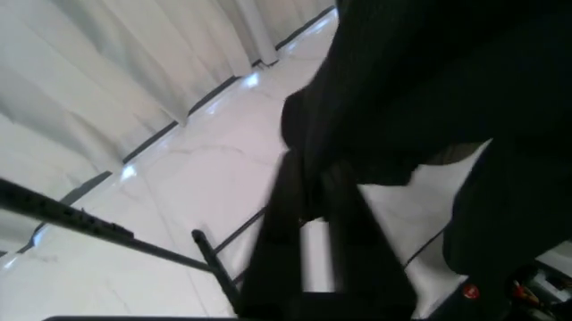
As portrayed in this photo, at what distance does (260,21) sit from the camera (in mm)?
1309

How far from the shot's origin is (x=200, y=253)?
110.7cm

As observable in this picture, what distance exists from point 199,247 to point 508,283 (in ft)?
3.040

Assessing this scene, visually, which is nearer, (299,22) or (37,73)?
(37,73)

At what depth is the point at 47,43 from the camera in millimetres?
978

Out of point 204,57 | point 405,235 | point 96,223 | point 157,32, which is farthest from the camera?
point 204,57

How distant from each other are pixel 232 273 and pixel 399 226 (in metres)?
0.593

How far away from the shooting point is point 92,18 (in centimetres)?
101.1

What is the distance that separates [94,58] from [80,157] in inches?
18.02

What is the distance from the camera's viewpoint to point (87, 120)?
1226 mm

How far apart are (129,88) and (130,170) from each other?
0.406 m

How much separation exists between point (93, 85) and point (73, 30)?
21.6 cm

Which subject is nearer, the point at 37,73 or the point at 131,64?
the point at 37,73

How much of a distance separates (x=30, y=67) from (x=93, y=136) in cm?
35.0

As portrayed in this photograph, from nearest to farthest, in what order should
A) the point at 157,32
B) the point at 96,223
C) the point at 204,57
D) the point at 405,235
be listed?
the point at 96,223
the point at 405,235
the point at 157,32
the point at 204,57

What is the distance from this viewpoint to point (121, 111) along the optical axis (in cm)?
129.0

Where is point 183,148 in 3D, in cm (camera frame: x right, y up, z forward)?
(-47.8, 6.2, 139.4)

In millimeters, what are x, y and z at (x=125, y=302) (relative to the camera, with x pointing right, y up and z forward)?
(-595, -534, 1088)

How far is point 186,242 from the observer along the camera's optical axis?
3.763ft

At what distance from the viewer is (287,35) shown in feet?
5.015

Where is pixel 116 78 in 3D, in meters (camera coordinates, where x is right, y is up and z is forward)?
(-0.682, 0.337, 1.182)

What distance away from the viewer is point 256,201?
1.144 meters

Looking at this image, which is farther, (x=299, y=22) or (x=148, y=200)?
(x=299, y=22)
